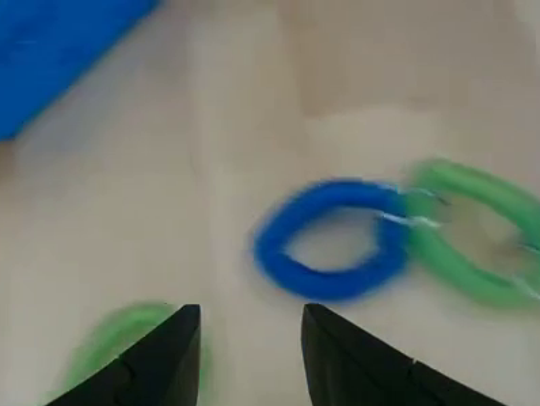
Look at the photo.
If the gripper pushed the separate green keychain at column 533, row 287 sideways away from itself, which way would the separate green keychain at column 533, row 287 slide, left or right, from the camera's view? Right.
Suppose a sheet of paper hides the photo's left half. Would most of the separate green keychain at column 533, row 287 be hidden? No.
